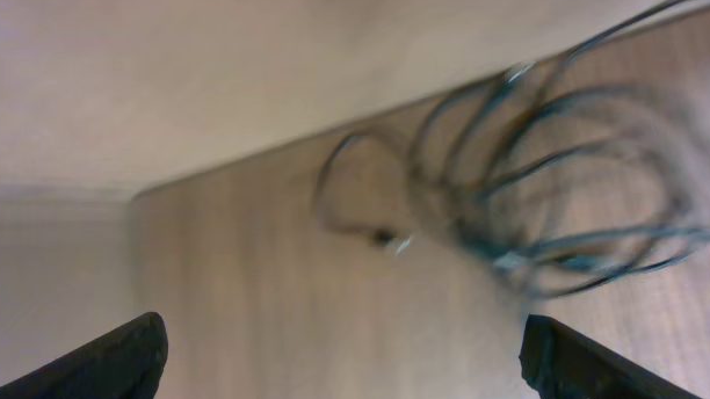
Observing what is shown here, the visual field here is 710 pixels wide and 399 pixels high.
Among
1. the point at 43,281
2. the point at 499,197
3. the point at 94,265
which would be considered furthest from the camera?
the point at 94,265

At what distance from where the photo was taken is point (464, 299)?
0.304m

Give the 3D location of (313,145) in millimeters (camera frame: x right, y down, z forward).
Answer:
(-42, -55, 384)

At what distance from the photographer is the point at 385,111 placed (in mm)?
343

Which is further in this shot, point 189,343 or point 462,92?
point 189,343

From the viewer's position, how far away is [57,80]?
225 mm

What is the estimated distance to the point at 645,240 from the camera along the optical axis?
0.247 metres

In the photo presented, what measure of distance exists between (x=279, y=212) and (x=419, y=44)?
23.5cm

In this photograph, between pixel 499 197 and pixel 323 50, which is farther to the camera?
pixel 499 197

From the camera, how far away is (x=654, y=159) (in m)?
0.245

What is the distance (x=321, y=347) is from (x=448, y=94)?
26.6cm

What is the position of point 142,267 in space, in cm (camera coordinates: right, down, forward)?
(-30.4, 9.7, 53.2)

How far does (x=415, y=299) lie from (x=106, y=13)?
0.287m

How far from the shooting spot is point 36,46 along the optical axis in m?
0.191

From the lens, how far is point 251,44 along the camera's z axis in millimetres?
216

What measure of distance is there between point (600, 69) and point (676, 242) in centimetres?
12.5

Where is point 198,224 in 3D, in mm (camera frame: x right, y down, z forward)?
(-197, 31, 472)

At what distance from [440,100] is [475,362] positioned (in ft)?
0.706

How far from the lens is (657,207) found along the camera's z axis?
0.800 ft

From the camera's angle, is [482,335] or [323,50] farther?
[482,335]

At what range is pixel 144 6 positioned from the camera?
0.173 m

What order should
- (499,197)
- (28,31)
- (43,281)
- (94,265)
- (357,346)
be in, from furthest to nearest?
(94,265)
(43,281)
(357,346)
(499,197)
(28,31)

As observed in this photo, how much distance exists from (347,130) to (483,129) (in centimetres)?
12.7
